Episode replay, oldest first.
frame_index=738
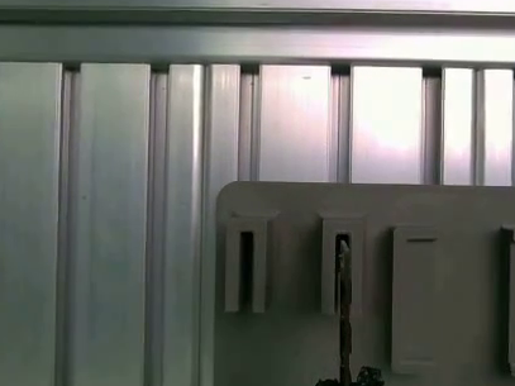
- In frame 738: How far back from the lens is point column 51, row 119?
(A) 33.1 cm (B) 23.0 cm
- B
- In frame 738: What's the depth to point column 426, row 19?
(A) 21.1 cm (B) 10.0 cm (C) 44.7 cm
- A
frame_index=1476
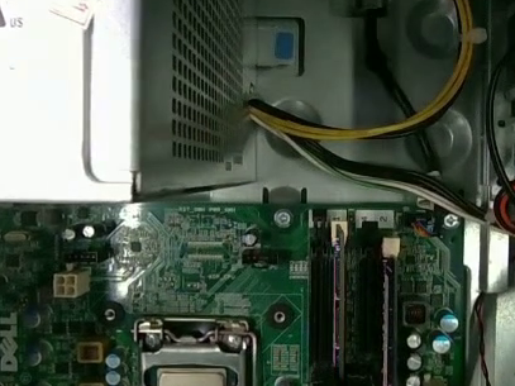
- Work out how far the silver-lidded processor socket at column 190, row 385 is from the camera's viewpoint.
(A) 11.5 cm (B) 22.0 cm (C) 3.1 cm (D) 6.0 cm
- B
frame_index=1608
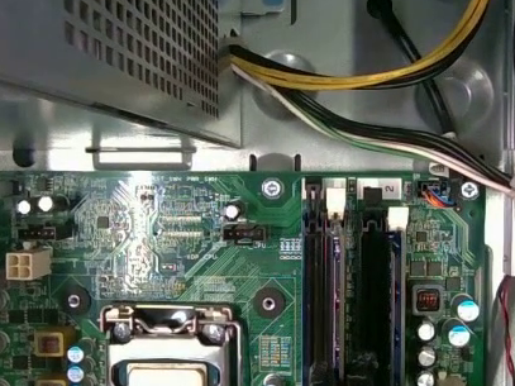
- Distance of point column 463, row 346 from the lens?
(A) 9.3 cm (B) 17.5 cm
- B
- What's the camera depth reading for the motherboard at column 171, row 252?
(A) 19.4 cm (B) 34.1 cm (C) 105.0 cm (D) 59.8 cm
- A
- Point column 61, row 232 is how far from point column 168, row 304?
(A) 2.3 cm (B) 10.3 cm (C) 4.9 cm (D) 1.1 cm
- C
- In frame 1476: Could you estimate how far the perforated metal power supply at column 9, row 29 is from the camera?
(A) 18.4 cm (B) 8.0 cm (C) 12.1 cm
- B
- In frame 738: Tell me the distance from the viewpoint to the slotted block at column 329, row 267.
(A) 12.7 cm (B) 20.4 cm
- B
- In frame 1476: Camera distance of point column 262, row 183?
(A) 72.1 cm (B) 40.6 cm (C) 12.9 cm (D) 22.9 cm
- D
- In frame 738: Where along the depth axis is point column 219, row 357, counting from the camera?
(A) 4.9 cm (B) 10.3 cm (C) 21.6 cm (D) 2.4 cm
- C
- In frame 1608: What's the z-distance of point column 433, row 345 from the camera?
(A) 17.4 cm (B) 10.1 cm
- A
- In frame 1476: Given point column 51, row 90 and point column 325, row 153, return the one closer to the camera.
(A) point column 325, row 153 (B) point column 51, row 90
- B
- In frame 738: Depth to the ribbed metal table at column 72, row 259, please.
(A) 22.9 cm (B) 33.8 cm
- A
